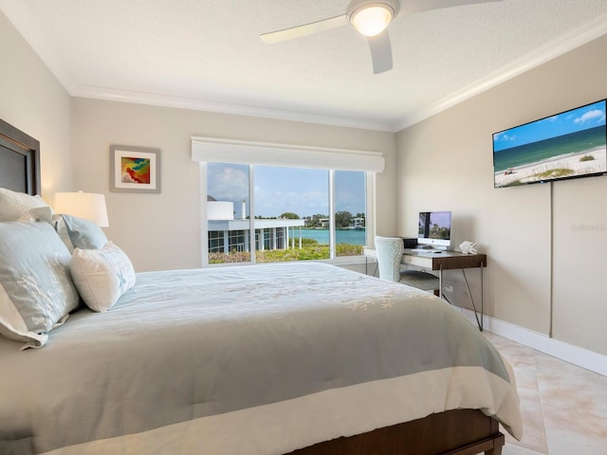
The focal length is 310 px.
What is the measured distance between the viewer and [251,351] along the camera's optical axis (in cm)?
105

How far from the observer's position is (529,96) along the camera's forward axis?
2732 millimetres

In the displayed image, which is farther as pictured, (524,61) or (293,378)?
(524,61)

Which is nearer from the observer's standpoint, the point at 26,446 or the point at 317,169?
the point at 26,446

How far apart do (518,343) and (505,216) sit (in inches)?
47.0

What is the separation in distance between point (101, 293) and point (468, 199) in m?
3.44

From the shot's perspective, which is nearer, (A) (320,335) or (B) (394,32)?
(A) (320,335)

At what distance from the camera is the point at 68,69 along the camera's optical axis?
9.17 feet

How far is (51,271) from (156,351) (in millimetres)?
547

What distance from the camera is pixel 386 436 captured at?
1.21m

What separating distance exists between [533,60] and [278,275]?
2856 millimetres

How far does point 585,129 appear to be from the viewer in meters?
2.26

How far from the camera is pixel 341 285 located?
5.49ft

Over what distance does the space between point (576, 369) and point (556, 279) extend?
0.69 m

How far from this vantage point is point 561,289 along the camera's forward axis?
2508 mm

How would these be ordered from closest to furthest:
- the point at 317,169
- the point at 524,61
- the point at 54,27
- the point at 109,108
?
the point at 54,27, the point at 524,61, the point at 109,108, the point at 317,169

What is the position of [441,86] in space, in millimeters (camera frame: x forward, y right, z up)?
(3254, 1470, 1500)

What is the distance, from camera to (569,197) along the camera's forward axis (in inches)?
96.0

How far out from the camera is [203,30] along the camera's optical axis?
225 centimetres

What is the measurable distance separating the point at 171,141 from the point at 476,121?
336 cm

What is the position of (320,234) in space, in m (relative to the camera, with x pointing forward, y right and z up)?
(4.35, 0.24, -0.10)

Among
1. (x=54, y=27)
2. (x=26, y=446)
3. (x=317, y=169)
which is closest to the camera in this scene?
(x=26, y=446)

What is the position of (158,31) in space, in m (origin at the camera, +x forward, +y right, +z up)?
(2.25, -1.07, 1.44)
